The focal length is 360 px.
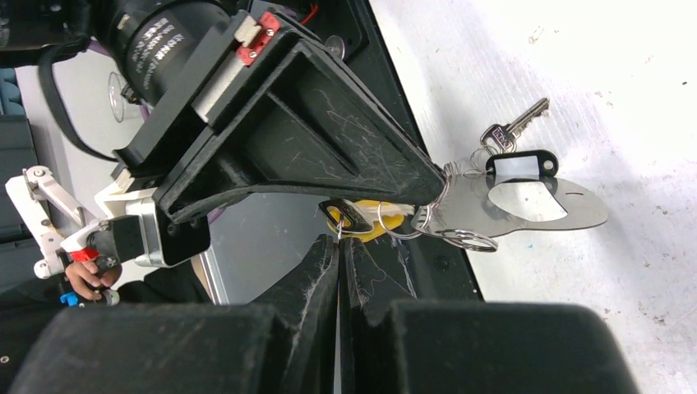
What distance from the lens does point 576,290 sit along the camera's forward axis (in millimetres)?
238

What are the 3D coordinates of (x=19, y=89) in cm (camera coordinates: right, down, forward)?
(-162.9, -53.6, 176.0)

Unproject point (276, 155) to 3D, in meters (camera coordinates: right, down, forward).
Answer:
(-0.030, -0.018, 0.157)

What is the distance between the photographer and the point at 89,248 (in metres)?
0.19

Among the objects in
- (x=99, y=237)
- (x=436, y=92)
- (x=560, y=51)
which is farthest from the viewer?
(x=436, y=92)

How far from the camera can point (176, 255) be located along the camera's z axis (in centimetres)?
20.5

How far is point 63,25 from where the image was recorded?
0.15m

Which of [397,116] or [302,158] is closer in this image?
[302,158]

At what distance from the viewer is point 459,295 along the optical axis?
0.999 ft

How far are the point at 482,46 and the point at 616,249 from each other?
162 mm

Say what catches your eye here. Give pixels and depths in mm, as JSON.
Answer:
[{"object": "black tag", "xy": [522, 164], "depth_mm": 249}]

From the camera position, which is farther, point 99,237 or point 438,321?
point 99,237

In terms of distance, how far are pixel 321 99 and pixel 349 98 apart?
0.048 feet

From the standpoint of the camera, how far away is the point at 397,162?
0.477ft

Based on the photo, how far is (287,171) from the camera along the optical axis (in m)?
0.16

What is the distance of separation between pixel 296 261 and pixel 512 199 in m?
0.30

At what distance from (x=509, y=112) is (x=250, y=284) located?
47.9 cm

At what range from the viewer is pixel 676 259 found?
19.8cm
